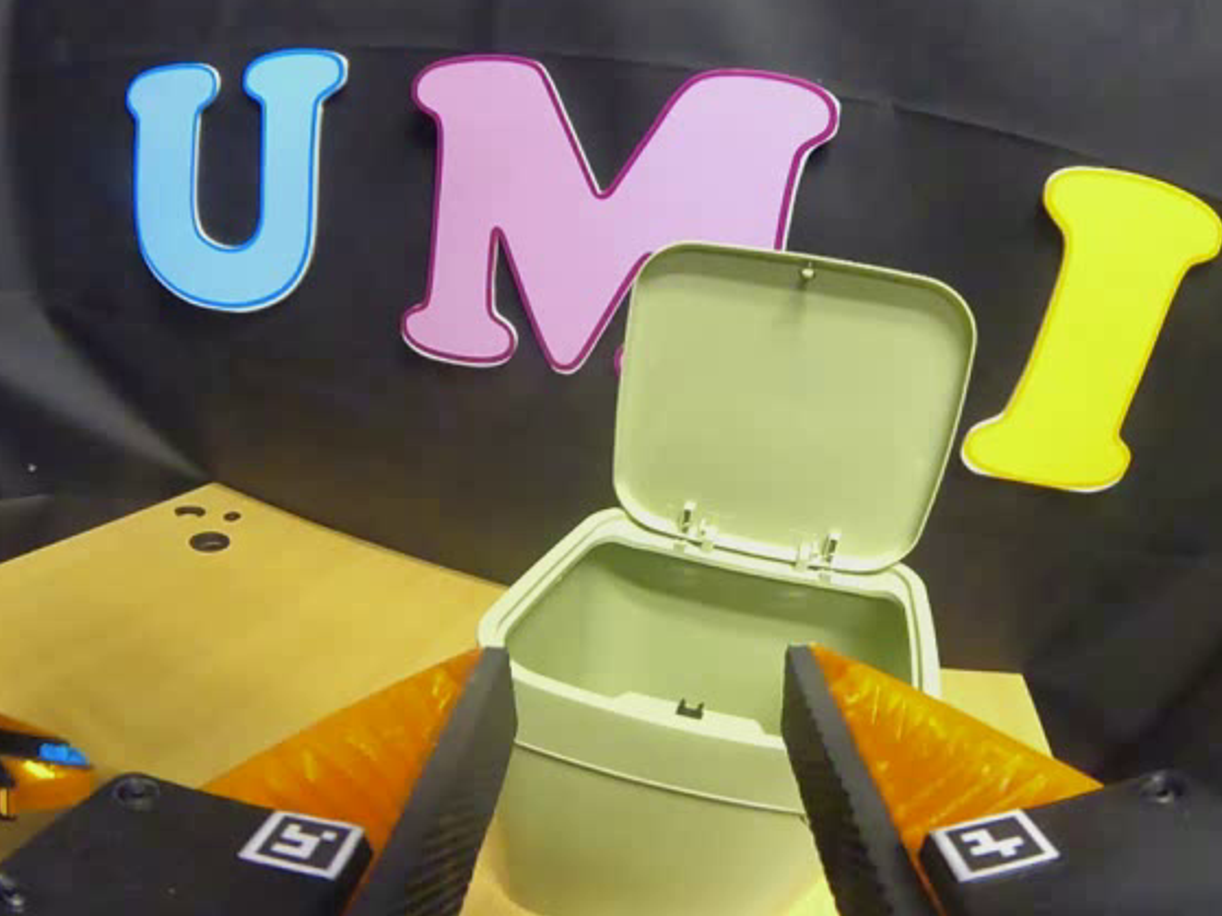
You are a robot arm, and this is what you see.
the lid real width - 189 mm
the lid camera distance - 365 mm
